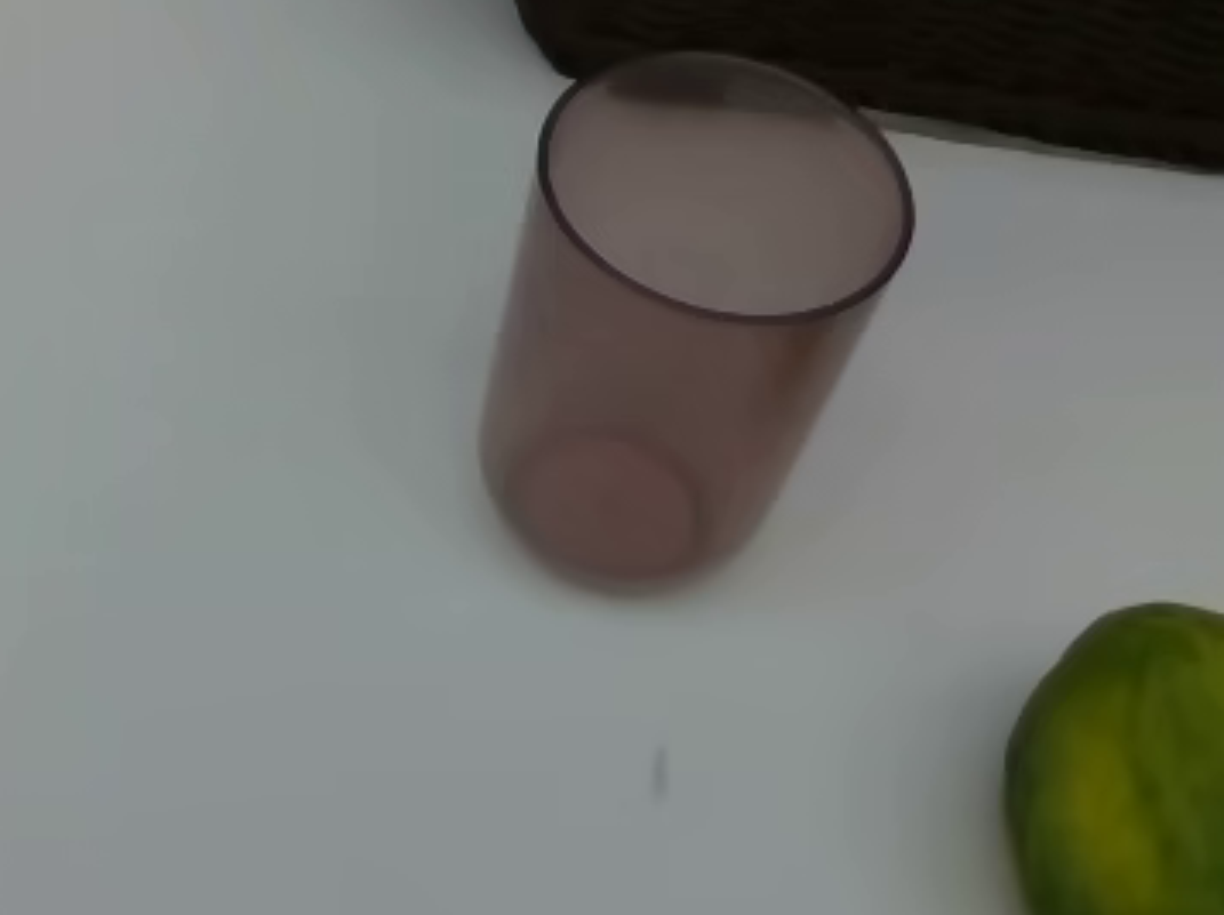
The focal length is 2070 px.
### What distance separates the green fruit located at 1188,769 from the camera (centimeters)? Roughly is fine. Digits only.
36

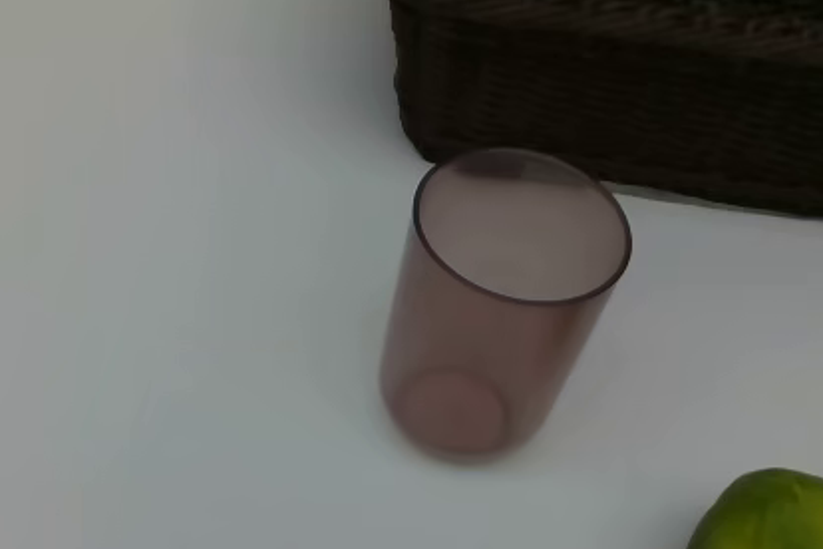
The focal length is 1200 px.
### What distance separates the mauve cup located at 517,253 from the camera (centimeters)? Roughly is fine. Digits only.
41

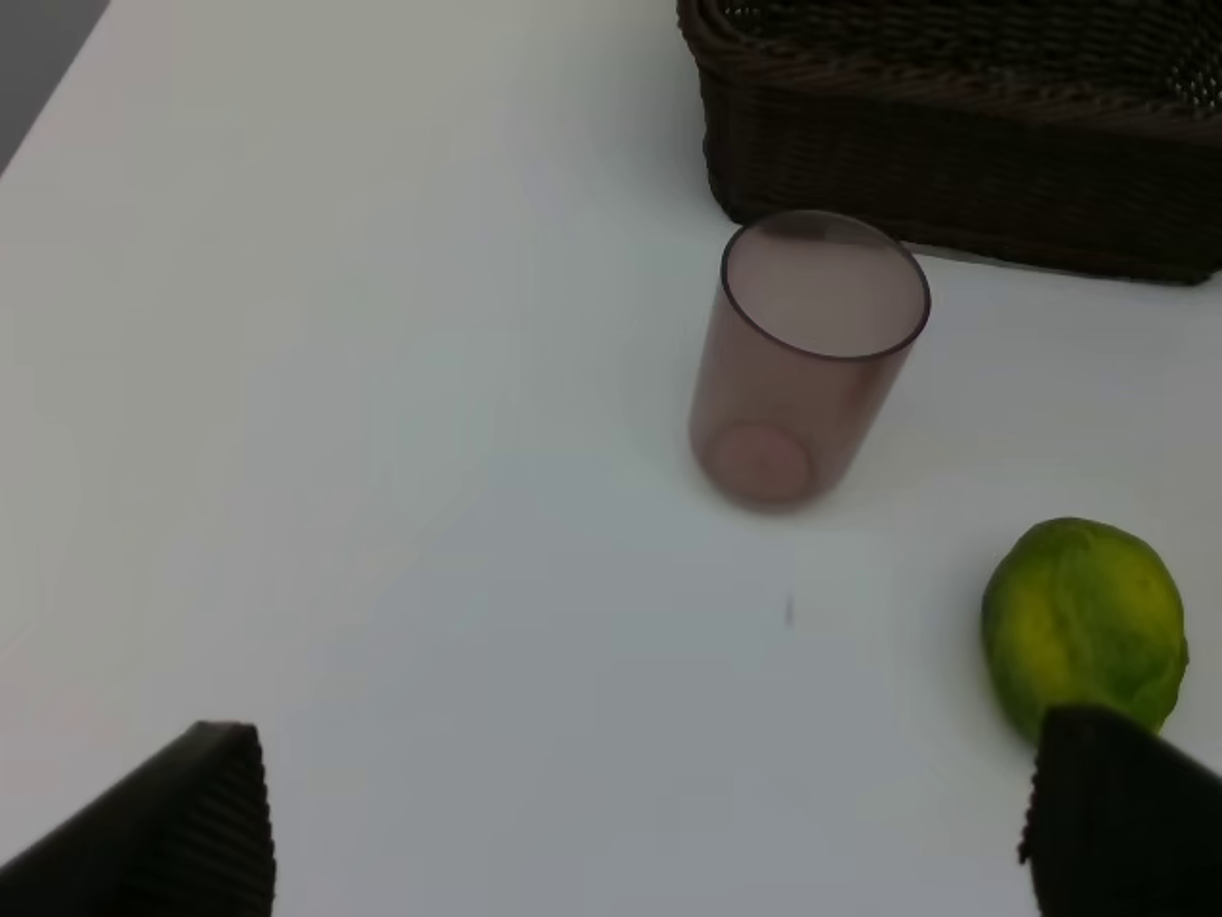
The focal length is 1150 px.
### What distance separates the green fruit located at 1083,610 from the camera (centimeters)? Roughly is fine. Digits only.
36

